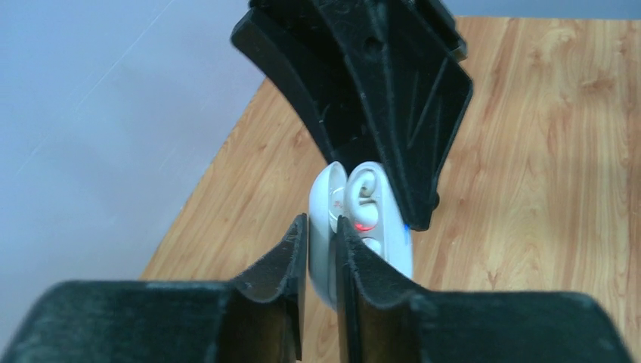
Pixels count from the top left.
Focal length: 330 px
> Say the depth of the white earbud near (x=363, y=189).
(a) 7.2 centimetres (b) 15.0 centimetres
(b) 15.0 centimetres
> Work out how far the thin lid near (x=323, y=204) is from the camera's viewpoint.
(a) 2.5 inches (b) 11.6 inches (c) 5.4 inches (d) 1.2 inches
(c) 5.4 inches
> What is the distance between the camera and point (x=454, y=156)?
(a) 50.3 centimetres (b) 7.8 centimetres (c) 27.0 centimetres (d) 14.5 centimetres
(a) 50.3 centimetres
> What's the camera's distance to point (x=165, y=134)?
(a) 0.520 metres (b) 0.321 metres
(a) 0.520 metres
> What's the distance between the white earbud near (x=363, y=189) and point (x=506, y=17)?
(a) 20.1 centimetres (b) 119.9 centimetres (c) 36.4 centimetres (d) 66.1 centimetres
(d) 66.1 centimetres
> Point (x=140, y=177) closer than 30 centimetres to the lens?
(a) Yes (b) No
(b) No
